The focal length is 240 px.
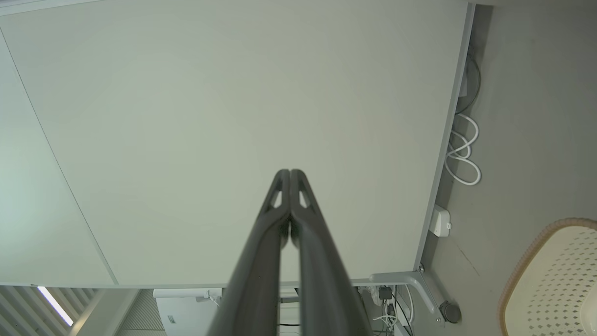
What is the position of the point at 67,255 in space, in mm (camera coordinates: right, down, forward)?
(-865, 331, 844)

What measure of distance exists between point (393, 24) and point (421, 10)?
0.068m

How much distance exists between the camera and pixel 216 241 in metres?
0.826

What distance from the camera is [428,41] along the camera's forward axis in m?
0.569

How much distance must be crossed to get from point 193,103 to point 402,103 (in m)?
0.548

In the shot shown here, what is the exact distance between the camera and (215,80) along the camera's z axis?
0.592 meters

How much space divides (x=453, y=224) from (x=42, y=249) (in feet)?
4.826

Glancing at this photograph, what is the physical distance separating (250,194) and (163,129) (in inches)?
12.09

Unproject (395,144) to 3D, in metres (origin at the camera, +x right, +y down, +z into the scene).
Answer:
(0.275, -0.067, 0.684)

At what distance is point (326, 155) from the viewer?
69.3cm

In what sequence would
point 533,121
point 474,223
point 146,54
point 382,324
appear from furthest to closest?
point 382,324 > point 474,223 > point 146,54 > point 533,121

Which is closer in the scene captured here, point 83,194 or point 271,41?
point 271,41

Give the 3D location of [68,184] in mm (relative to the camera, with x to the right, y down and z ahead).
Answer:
(-719, 51, 707)

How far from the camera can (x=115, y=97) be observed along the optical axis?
0.599 m

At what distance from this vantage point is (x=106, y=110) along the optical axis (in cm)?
61.2

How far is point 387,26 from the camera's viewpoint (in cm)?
55.2

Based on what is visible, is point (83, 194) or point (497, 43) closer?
point (497, 43)

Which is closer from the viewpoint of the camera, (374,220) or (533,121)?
(533,121)

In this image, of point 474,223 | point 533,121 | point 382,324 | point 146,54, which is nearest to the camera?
point 533,121

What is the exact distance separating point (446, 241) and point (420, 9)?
716mm

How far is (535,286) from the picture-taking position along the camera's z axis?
0.386 metres

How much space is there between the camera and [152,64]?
568mm

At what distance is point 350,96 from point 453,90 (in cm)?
27.1
